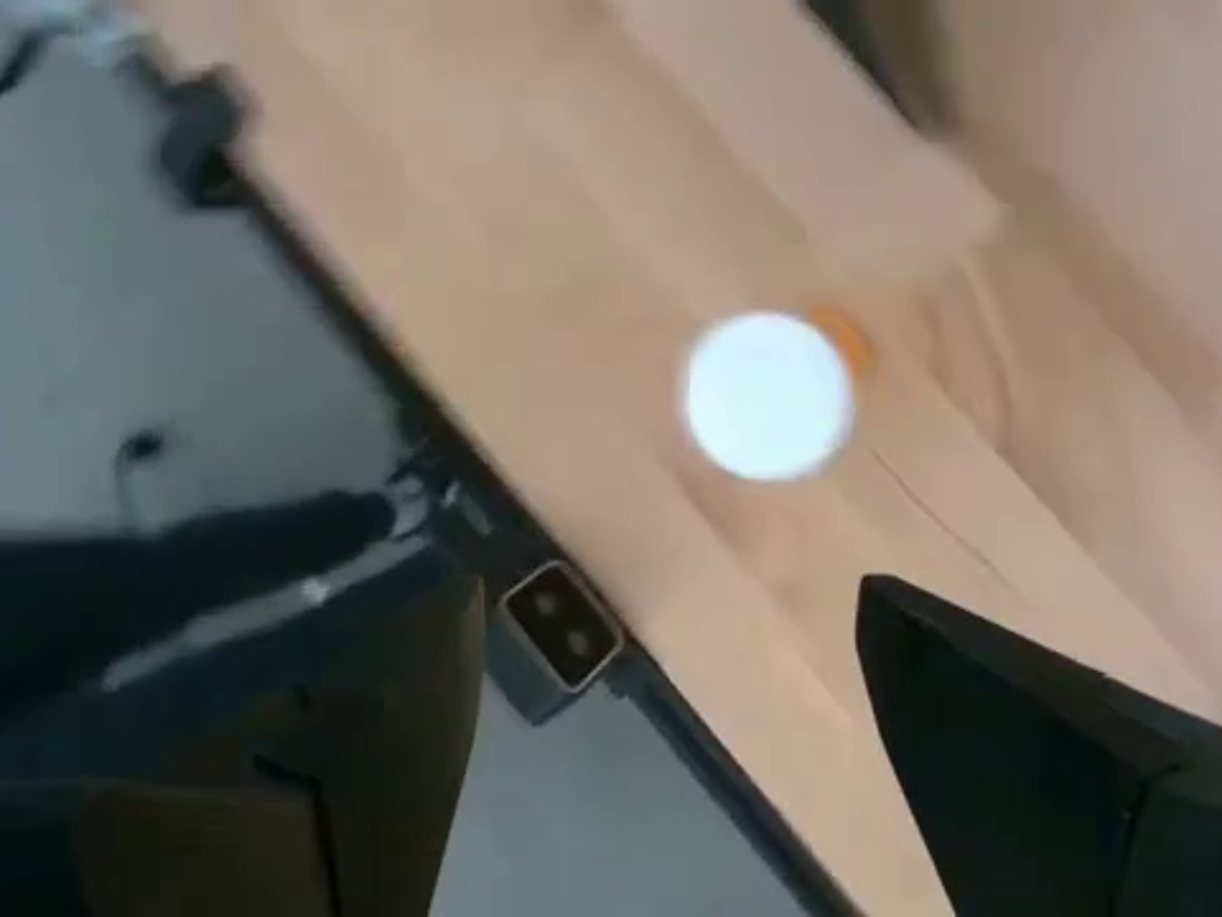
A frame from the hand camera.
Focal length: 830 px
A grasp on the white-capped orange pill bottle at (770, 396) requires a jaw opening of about 4.5 cm.
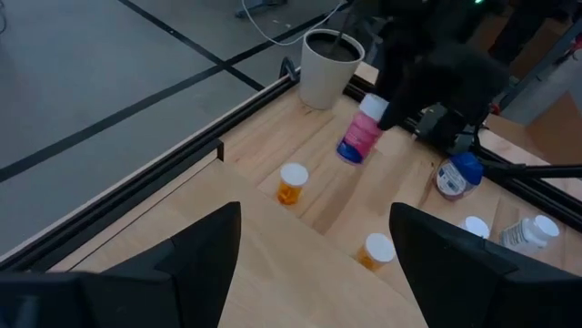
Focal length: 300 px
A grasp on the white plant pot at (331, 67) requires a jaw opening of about 11.9 cm.
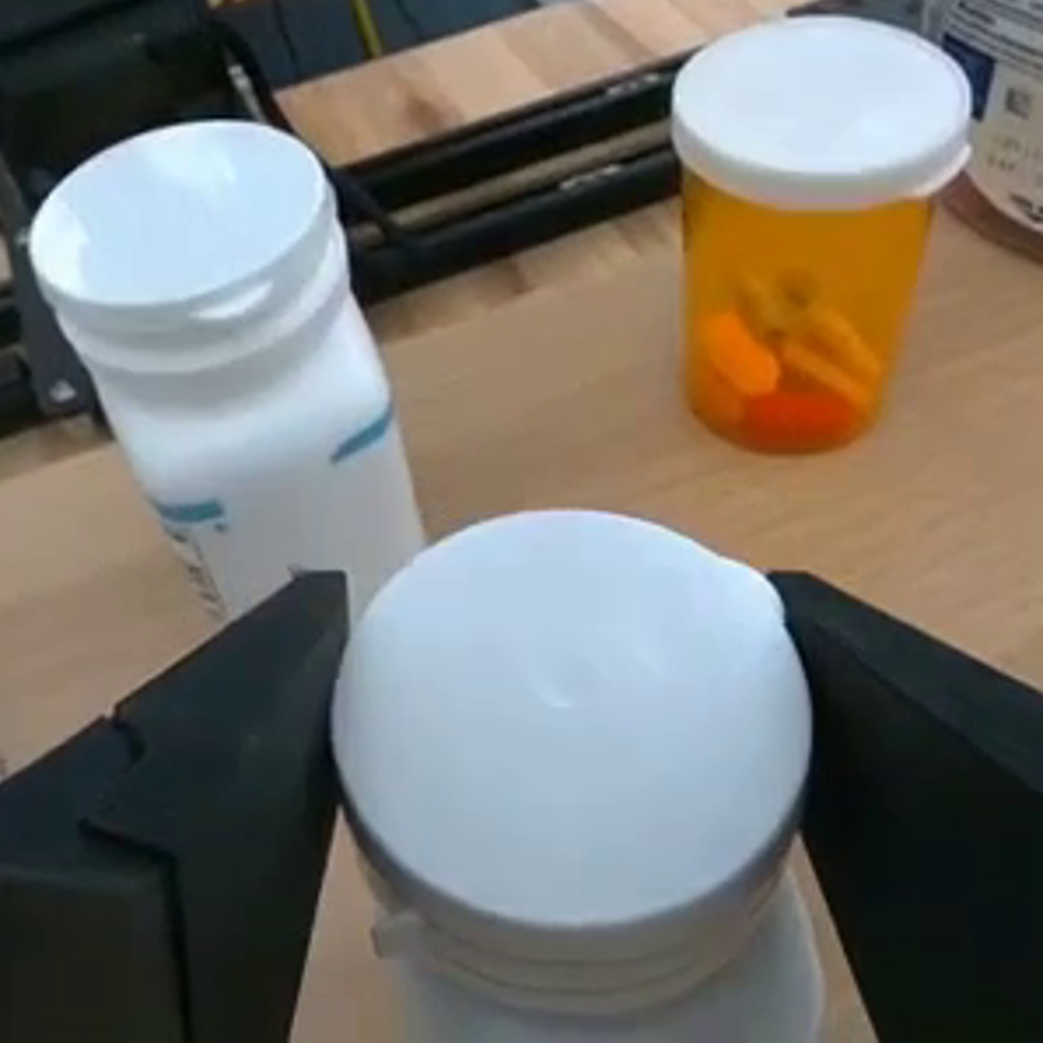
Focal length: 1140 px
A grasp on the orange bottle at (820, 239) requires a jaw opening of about 3.9 cm.
